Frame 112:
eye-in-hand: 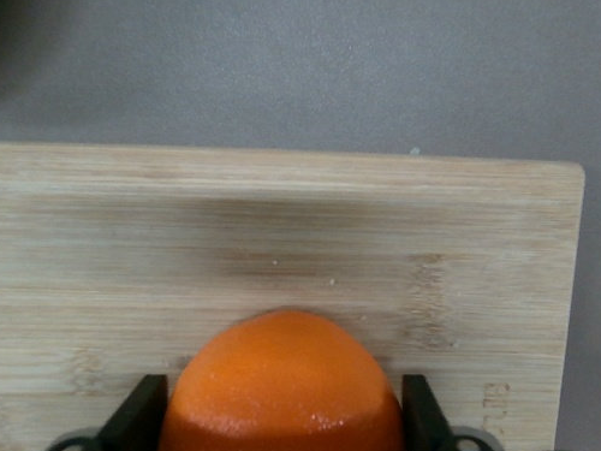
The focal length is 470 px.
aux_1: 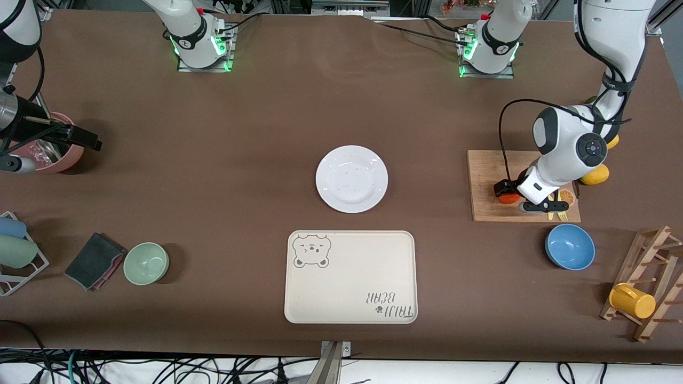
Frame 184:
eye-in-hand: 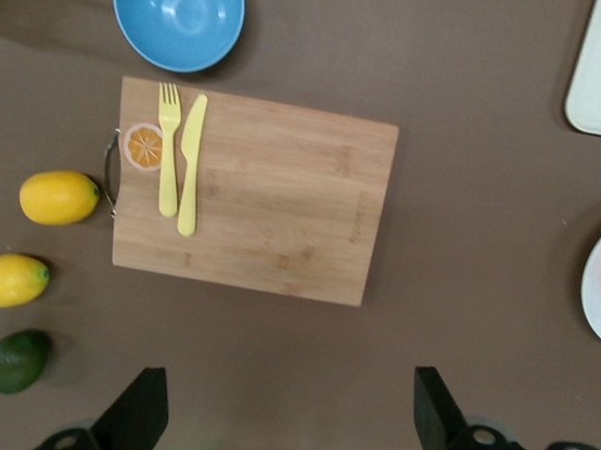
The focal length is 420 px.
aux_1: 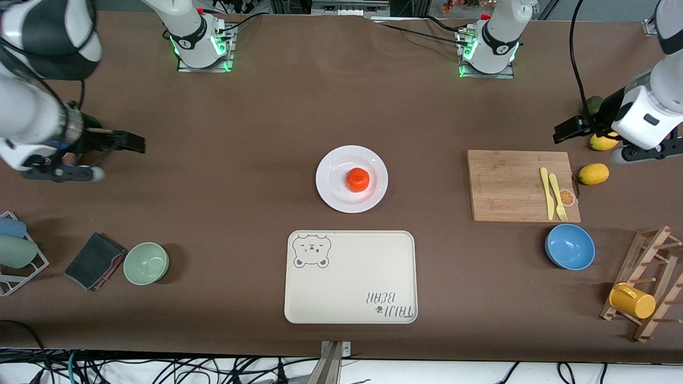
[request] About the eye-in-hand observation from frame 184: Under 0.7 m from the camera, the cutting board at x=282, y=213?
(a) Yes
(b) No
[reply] a
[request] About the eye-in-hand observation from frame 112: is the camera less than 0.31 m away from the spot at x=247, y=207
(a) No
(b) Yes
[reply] b
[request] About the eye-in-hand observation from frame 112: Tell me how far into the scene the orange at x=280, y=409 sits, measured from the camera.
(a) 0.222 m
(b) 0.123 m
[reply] b
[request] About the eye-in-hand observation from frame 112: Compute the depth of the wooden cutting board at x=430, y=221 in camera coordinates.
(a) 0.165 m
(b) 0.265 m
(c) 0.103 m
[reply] a
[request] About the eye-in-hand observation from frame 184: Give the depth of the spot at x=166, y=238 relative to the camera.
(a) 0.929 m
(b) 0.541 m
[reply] b
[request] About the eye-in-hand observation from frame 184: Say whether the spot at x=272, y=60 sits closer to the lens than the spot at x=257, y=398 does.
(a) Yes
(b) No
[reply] a
